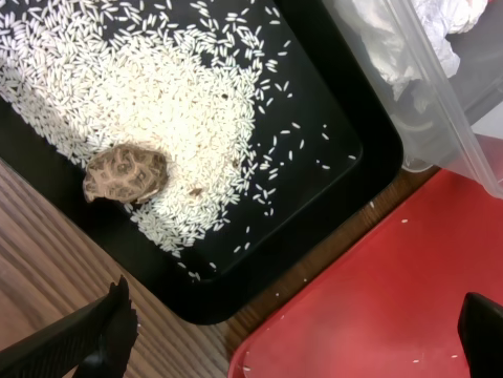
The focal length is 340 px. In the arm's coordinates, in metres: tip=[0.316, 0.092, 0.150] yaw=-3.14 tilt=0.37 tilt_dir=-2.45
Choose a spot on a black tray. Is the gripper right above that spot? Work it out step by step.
Black tray: pixel (321, 195)
Spot straight below the gripper: (232, 188)
Gap right in the picture ≈ 0.068 m
Gap up in the picture ≈ -0.009 m
Picture right, in the arm's axes = (cos(yaw), sin(yaw)) = (cos(-3.14), sin(-3.14)) = (-1.000, -0.002)
Picture up, in the arm's axes = (-sin(yaw), cos(yaw)) = (0.002, -1.000)
Move = gap right × picture right + gap up × picture up = 0.068 × (-1.000, -0.002) + (-0.009) × (0.002, -1.000) = (-0.068, 0.009) m
Goal = tip + move = (0.316, 0.092) + (-0.068, 0.009) = (0.248, 0.101) m
Length of the move = √((-0.068)² + 0.009²) = 0.069 m
Lined up (within 0.02 m)? 0.069 ≥ 0.02, so no
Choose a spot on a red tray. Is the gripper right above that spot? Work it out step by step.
Red tray: pixel (367, 324)
Spot straight below the gripper: (232, 188)
Gap right in the picture ≈ 0.119 m
Gap up in the picture ≈ -0.135 m
Picture right, in the arm's axes = (cos(yaw), sin(yaw)) = (cos(-3.14), sin(-3.14)) = (-1.000, -0.002)
Picture up, in the arm's axes = (-sin(yaw), cos(yaw)) = (0.002, -1.000)
Move = gap right × picture right + gap up × picture up = 0.119 × (-1.000, -0.002) + (-0.135) × (0.002, -1.000) = (-0.119, 0.135) m
Goal = tip + move = (0.316, 0.092) + (-0.119, 0.135) = (0.197, 0.227) m
Length of the move = √((-0.119)² + 0.135²) = 0.180 m
Lined up (within 0.02 m)? 0.180 ≥ 0.02, so no
